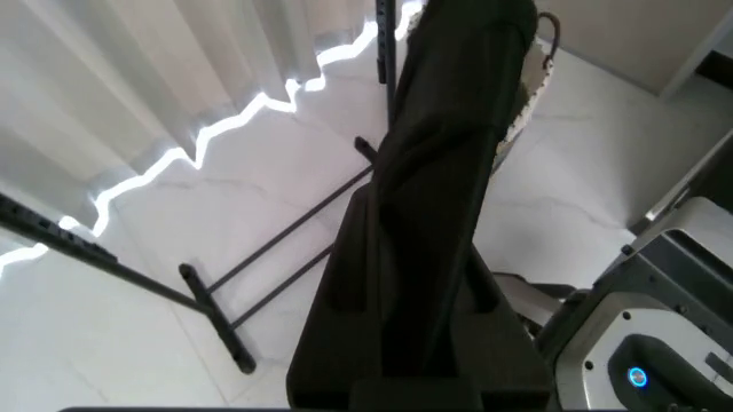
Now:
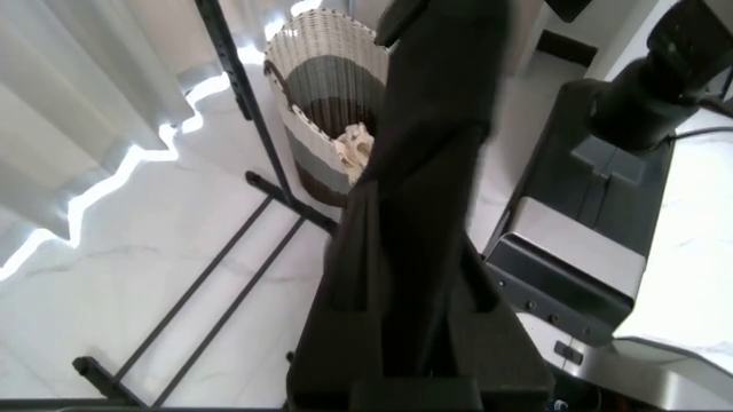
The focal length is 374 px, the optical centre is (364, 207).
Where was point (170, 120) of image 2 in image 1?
[297, 76]
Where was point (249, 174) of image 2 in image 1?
[358, 139]
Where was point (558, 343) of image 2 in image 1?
[711, 355]
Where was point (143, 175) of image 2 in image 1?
[263, 120]
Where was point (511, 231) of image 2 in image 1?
[676, 227]
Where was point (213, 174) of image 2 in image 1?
[325, 133]
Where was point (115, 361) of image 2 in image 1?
[210, 275]
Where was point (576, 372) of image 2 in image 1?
[729, 391]
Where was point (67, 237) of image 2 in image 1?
[193, 159]
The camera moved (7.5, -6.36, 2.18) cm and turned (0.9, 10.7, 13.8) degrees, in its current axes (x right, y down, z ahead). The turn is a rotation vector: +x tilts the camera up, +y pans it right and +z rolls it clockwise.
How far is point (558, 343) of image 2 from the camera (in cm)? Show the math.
Match in image 1: (711, 355)
Lens distortion: small
With the camera's turn undone = (711, 355) rotated by (-0.9, -10.7, -13.8) degrees = (622, 273)
Parallax in y = 273 - 343 = -70 px
Pixels from centre = 273 - 207 = 66 px
Depth = (focal length × move down - pixels from centre × move ahead) / parallax = (374 × (-6.36) - 66 × 2.18) / (-70) = (-2378.64 - 143.88) / (-70) = -2522.52 / (-70) = 36.0 cm
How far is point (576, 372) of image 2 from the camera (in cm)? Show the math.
Match in image 1: (729, 391)
Lens distortion: small
With the camera's turn undone = (729, 391) rotated by (-0.9, -10.7, -13.8) degrees = (642, 298)
Parallax in y = 298 - 372 = -74 px
Pixels from centre = 298 - 207 = 91 px
Depth = (focal length × move down - pixels from centre × move ahead) / parallax = (374 × (-6.36) - 91 × 2.18) / (-74) = (-2378.64 - 198.38) / (-74) = -2577.02 / (-74) = 34.8 cm
